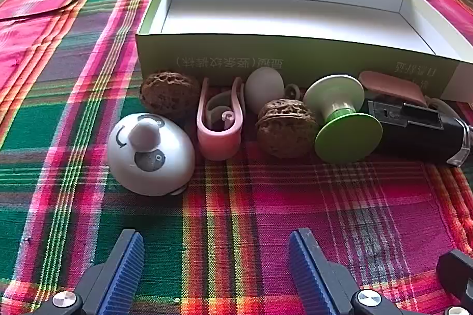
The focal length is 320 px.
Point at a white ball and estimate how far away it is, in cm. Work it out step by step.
Location: (262, 86)
Edge pixels: (245, 99), (280, 76)
Size in pixels = √((280 − 245)² + (99 − 76)²) = 42 px
True size ≈ 2.2 cm
Depth = focal length × true size ÷ size in pixels = 320 × 2.2 ÷ 42 = 16.8 cm
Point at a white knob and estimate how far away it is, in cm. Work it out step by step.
Location: (144, 136)
Edge pixels: (144, 119), (144, 151)
Size in pixels = 151 − 119 = 32 px
True size ≈ 1.4 cm
Depth = focal length × true size ÷ size in pixels = 320 × 1.4 ÷ 32 = 14.0 cm
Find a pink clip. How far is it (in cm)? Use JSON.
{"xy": [219, 145], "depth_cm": 14.5}
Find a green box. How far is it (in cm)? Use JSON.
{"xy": [214, 21], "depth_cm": 24.1}
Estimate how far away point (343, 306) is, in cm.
7.2
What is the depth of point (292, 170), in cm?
14.9
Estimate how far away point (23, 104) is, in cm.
18.5
